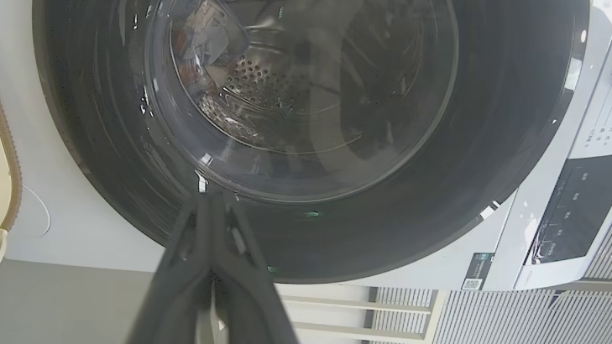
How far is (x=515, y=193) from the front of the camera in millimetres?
468

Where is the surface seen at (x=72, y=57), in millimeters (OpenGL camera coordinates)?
(-208, 102, -331)

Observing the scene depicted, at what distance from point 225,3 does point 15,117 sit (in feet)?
0.896

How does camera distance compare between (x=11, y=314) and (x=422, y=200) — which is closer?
(x=422, y=200)

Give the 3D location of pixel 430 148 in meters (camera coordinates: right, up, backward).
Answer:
(0.114, 0.023, -0.414)

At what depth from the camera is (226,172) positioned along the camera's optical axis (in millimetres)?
461

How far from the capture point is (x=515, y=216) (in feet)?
1.598

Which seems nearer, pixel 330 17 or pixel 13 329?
pixel 330 17

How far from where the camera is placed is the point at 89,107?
1.174 feet

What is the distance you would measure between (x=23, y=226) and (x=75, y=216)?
8.9 cm

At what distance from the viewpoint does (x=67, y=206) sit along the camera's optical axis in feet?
1.588

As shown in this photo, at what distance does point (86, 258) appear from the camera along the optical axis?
53.7 centimetres

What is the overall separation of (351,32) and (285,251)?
9.33 inches

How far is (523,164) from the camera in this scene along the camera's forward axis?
1.283 ft

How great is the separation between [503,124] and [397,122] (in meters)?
0.087

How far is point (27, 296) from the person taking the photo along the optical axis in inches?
25.09

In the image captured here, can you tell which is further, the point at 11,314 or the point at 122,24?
the point at 11,314
